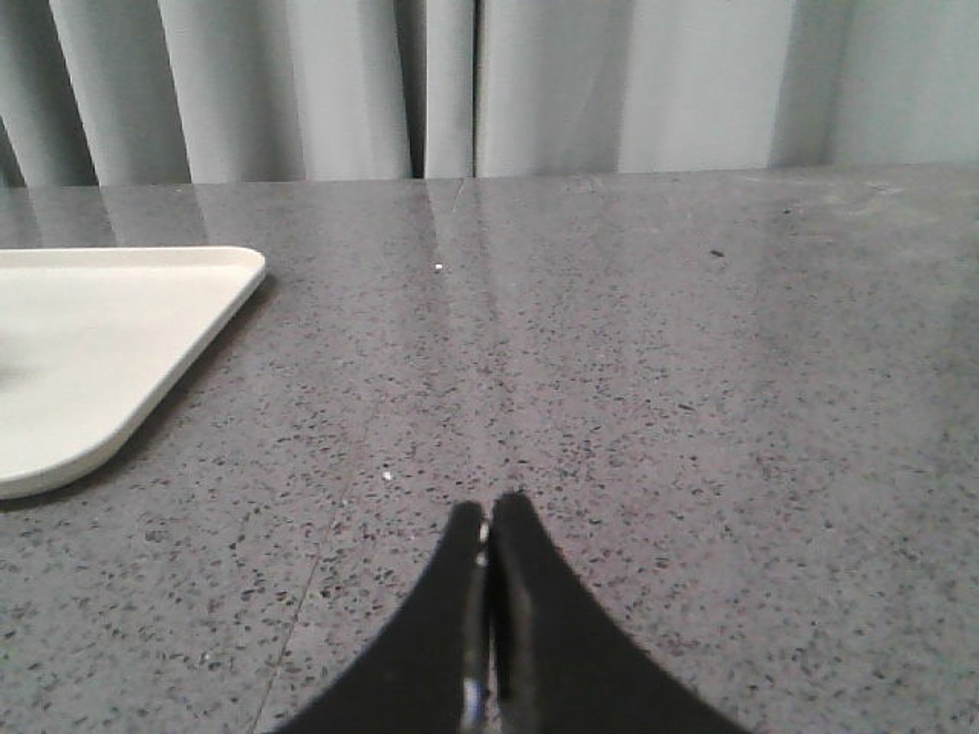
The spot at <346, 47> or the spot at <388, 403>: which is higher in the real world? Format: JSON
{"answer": "spot at <346, 47>"}
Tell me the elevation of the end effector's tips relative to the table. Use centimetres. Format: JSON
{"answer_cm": 7.7}
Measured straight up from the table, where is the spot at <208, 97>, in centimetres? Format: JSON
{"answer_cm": 6.7}
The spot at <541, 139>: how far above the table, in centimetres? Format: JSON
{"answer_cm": 2.5}
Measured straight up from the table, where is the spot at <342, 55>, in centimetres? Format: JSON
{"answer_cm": 9.6}
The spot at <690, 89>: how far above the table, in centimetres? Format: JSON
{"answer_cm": 5.7}
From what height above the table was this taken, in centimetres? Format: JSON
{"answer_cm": 15.9}
